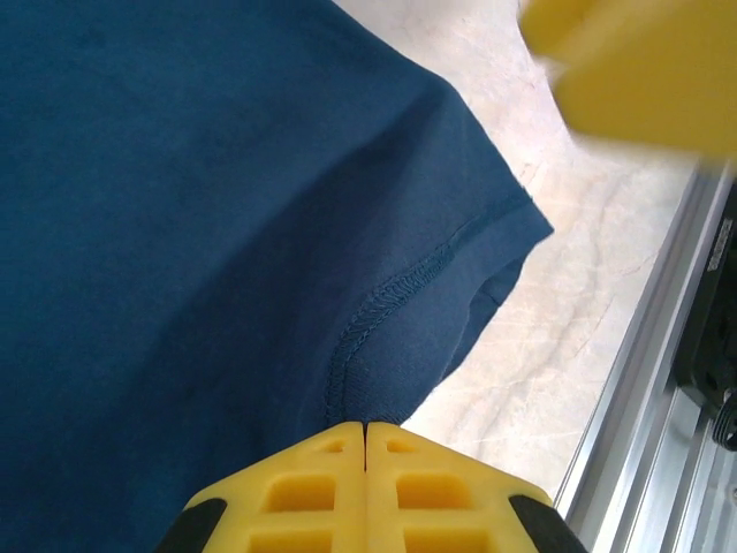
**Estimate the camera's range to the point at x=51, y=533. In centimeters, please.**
~12.6 centimeters

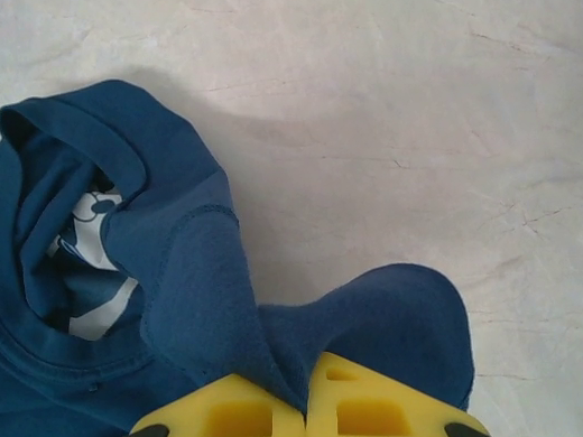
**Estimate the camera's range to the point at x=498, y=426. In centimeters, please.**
~25.0 centimeters

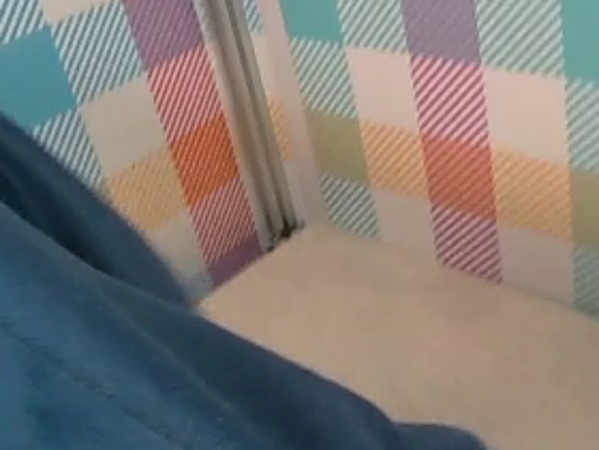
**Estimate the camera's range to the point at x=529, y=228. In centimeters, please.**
~82.9 centimeters

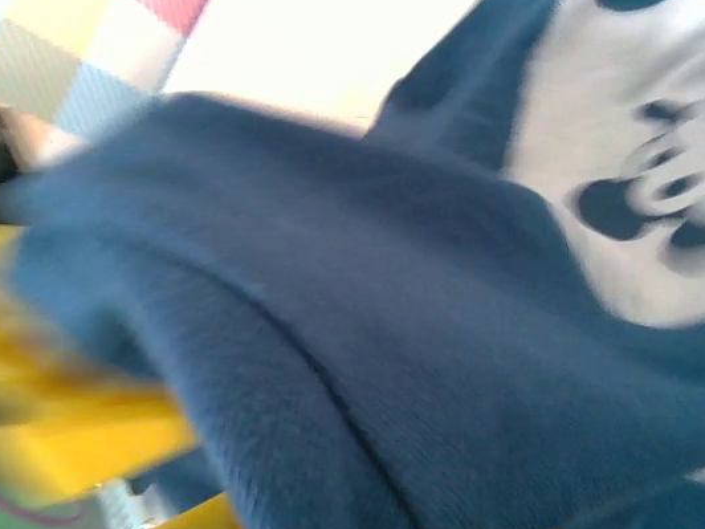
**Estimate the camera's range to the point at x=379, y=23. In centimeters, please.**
~38.0 centimeters

